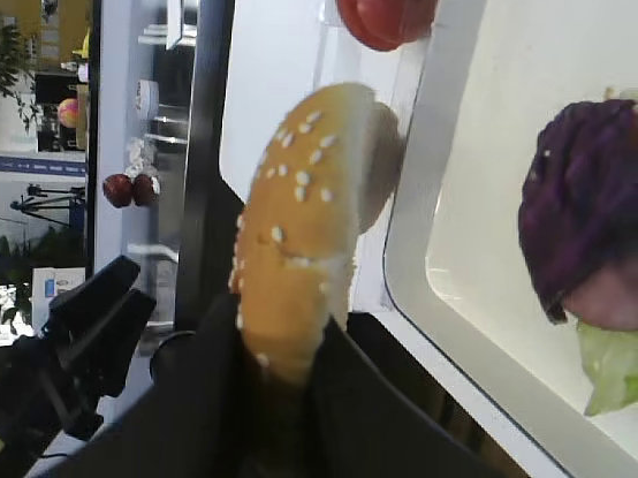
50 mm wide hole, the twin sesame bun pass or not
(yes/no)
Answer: Yes.
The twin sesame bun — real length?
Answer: Approximately 53 mm.
